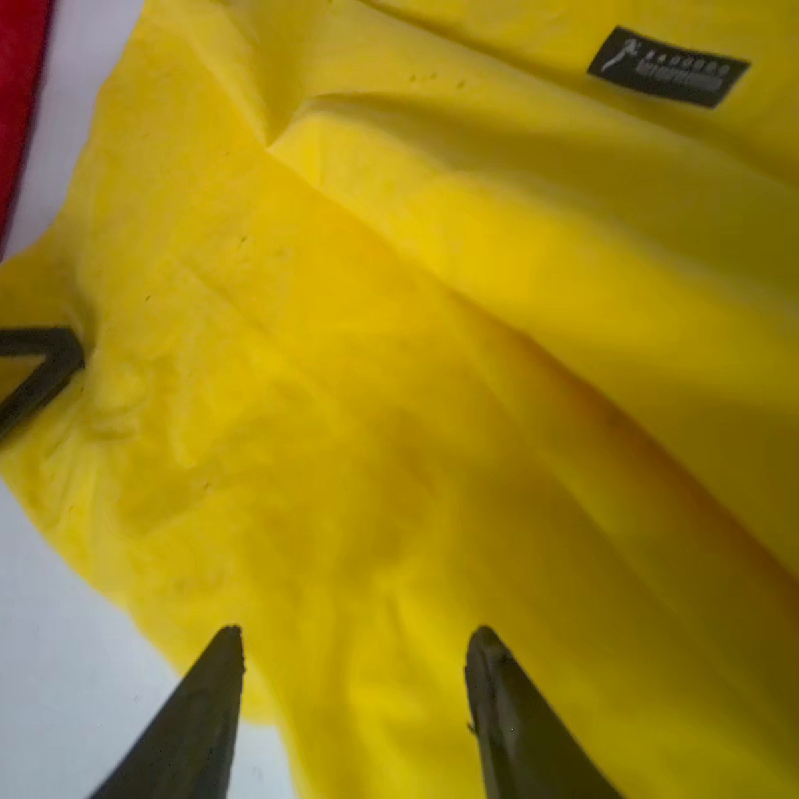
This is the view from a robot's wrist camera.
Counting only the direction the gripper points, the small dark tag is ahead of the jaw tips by 9 cm.
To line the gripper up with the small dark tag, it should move 9 cm to the right and 11 cm up.
